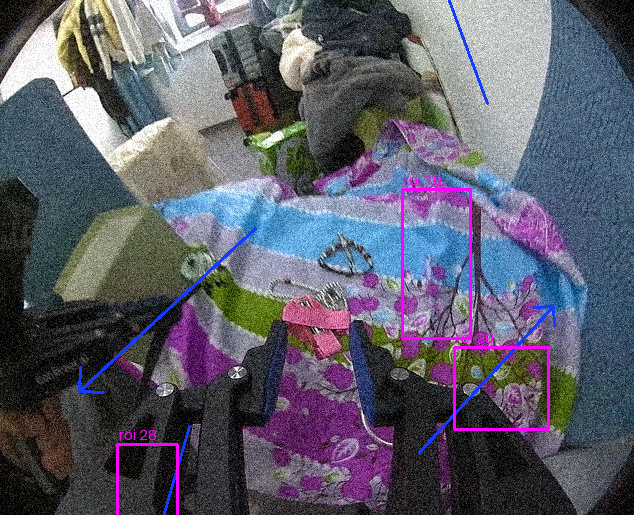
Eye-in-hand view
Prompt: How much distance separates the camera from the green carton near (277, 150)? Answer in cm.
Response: 65.7cm.

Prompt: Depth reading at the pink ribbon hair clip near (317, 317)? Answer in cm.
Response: 11.9cm.

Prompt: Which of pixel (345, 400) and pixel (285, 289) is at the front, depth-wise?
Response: Pixel (345, 400).

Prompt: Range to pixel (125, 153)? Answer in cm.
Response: 46.3cm.

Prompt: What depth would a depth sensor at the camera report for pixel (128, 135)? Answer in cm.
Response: 151.5cm.

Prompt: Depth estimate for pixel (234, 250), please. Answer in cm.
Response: 28.6cm.

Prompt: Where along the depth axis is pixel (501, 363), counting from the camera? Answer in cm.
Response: 16.5cm.

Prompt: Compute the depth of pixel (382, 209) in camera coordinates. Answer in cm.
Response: 30.2cm.

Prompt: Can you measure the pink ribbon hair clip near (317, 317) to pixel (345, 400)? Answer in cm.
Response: 11.5cm.

